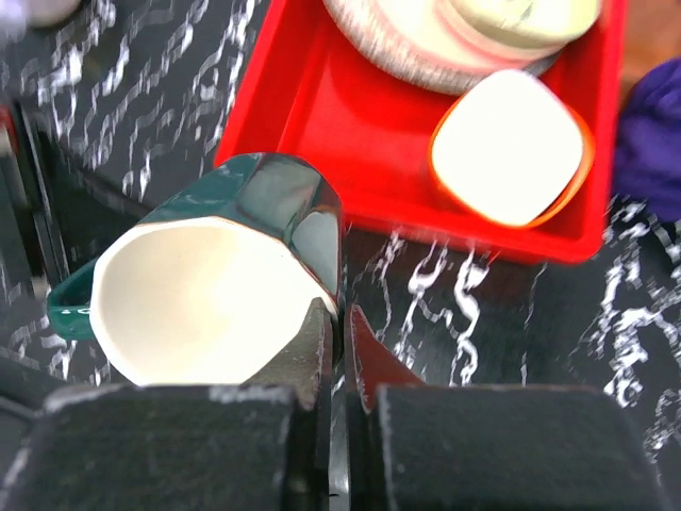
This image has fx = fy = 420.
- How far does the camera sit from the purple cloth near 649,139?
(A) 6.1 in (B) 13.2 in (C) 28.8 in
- (B) 13.2 in
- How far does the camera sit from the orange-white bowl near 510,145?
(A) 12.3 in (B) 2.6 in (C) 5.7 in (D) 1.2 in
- (A) 12.3 in
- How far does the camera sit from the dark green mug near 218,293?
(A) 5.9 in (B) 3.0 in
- (A) 5.9 in
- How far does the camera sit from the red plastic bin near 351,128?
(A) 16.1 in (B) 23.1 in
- (A) 16.1 in
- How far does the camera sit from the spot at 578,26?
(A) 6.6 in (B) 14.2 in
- (B) 14.2 in
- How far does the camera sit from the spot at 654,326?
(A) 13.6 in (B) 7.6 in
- (A) 13.6 in
